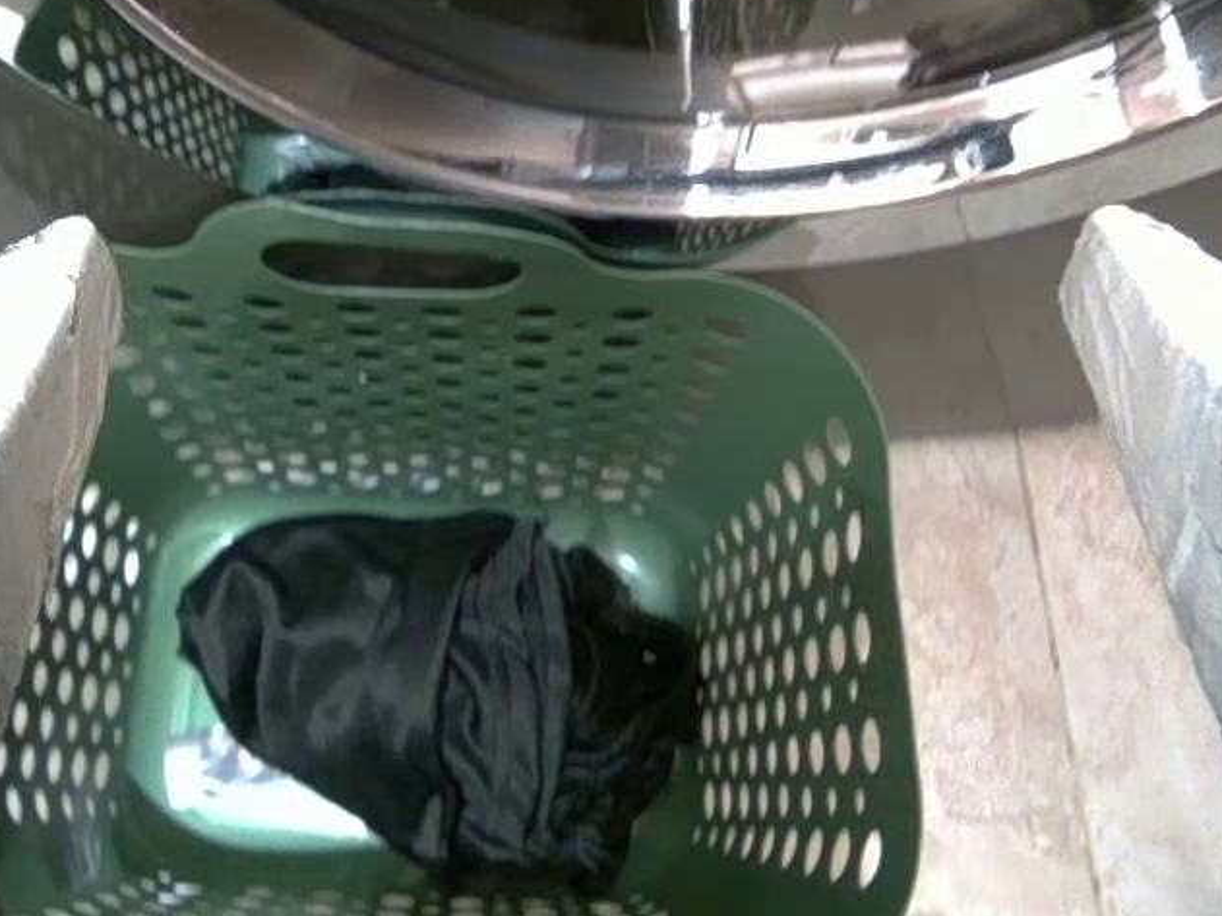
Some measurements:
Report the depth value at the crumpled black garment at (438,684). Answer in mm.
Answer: 621 millimetres.
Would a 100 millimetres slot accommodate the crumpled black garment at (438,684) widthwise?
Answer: No.
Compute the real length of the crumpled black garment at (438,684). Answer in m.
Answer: 0.254 metres.
